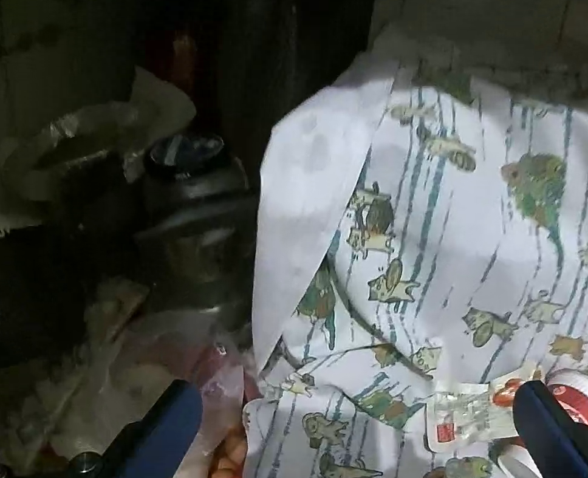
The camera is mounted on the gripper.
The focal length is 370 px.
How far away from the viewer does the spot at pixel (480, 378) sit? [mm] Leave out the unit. 310
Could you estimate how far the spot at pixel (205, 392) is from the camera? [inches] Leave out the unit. 15.6
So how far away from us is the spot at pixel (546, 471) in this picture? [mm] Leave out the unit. 68
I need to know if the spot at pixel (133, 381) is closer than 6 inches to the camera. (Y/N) N
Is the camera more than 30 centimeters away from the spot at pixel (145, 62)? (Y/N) Y
